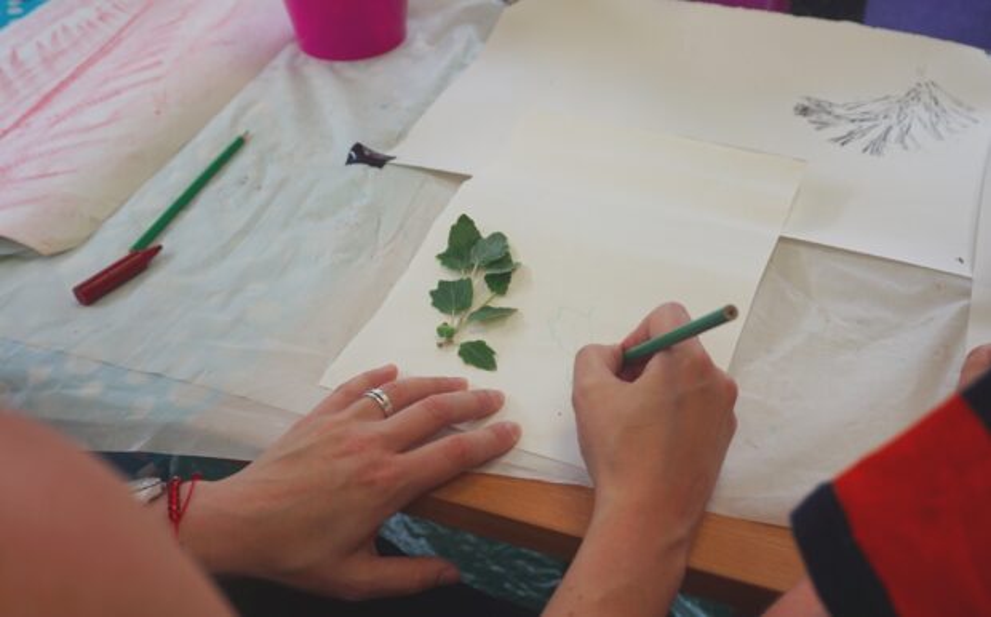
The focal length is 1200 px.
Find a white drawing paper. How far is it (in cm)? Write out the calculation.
Pixel: (590, 258)
Endpoints: (322, 382), (796, 162)
Span in the image = sqrt((796 - 322)^2 + (382 - 162)^2) = 523 px
Physical span: about 33.8 cm
Depth = focal length * physical span / span in the image = 1200 * 33.8 / 523 = 77.6 cm
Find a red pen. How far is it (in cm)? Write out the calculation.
Pixel: (114, 275)
Endpoints: (75, 298), (160, 246)
Span in the image = sqrt((160 - 75)^2 + (298 - 246)^2) = 100 px
Physical span: about 6.4 cm
Depth = focal length * physical span / span in the image = 1200 * 6.4 / 100 = 76.8 cm
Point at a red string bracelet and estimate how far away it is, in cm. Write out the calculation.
Pixel: (178, 499)
Endpoints: (173, 529), (194, 473)
Span in the image = sqrt((194 - 173)^2 + (529 - 473)^2) = 60 px
Physical span: about 3.3 cm
Depth = focal length * physical span / span in the image = 1200 * 3.3 / 60 = 66.0 cm
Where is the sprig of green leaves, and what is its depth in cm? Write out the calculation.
Pixel: (462, 293)
Endpoints: (467, 363), (473, 221)
Span in the image = sqrt((473 - 467)^2 + (363 - 221)^2) = 142 px
Physical span: about 9.0 cm
Depth = focal length * physical span / span in the image = 1200 * 9.0 / 142 = 76.1 cm
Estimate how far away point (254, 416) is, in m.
0.701
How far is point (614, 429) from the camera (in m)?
0.647
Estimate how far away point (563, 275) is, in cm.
75.7
